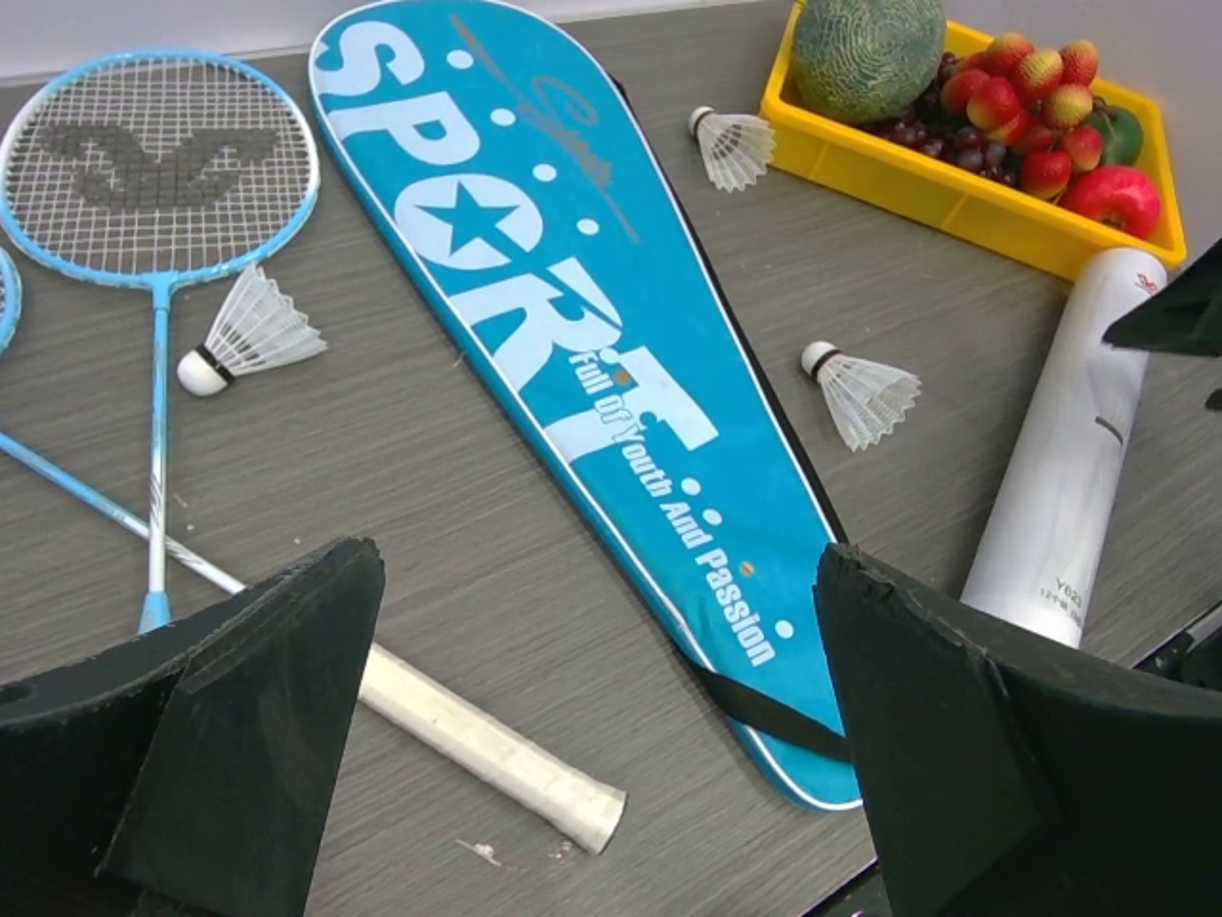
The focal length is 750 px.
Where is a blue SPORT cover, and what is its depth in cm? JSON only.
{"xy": [499, 161], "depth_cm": 56.7}
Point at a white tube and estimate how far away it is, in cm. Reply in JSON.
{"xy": [1041, 545], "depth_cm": 43.3}
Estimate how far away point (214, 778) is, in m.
0.086
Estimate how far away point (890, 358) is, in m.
0.566
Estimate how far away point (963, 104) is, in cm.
63.3
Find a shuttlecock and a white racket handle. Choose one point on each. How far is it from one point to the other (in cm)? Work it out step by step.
Shuttlecock: at (260, 333), depth ≈ 42.3 cm
White racket handle: at (583, 807), depth ≈ 34.7 cm
Difference across the image ≈ 29.9 cm
Depth difference = 42.3 - 34.7 = 7.6 cm
Distance = √(difference across the image² + depth difference²) = √(29.9² + 7.6²) = 30.9 cm
